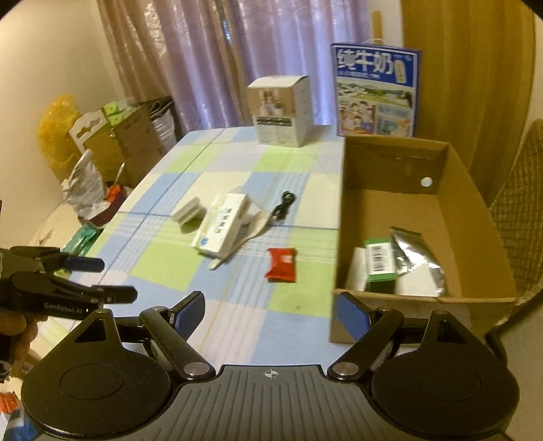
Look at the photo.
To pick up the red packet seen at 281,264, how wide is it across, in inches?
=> Just about 1.6 inches.
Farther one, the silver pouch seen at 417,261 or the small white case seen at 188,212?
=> The more distant is the small white case.
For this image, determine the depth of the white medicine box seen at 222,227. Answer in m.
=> 0.435 meters or so.
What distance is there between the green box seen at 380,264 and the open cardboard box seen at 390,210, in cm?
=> Somewhere around 25.2 centimeters.
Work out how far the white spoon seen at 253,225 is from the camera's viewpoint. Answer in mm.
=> Its depth is about 480 millimeters.
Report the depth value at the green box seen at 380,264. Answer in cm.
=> The green box seen at 380,264 sits about 24.1 centimeters away.
